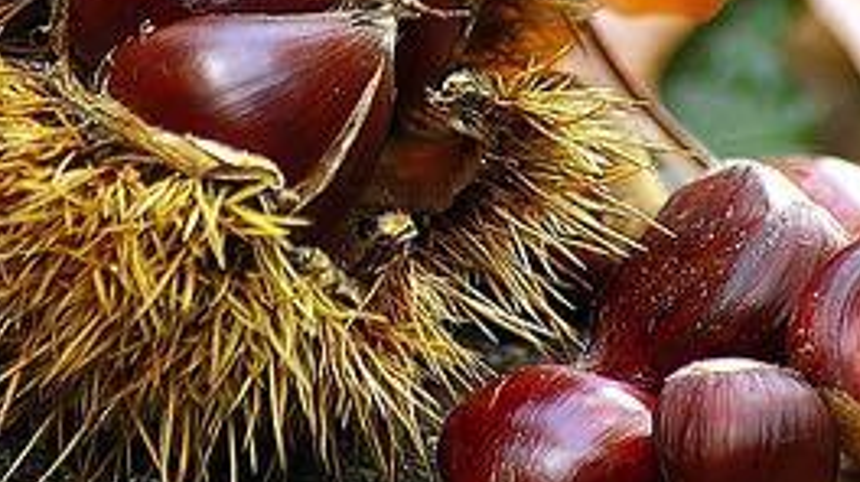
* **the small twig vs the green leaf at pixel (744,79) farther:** the green leaf
